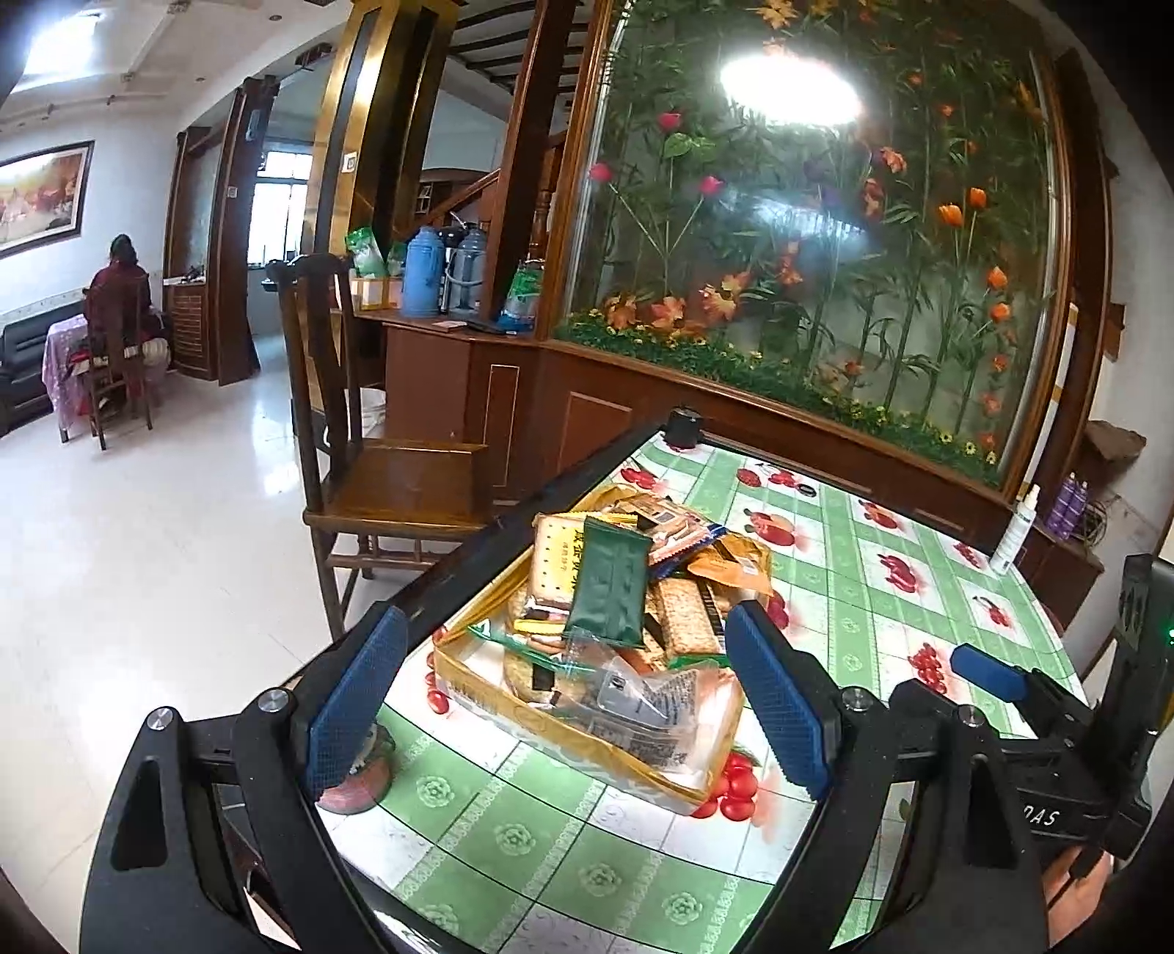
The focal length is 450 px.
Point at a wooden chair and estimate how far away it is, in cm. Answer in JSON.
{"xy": [382, 456], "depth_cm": 112.5}
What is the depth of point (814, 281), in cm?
116.0
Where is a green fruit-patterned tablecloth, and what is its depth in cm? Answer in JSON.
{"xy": [843, 588], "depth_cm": 44.2}
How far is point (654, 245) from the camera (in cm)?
133.4
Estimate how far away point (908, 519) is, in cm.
65.3
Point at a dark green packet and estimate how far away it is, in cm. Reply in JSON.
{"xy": [608, 588], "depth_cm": 28.6}
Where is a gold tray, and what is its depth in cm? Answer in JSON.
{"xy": [514, 716], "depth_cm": 23.5}
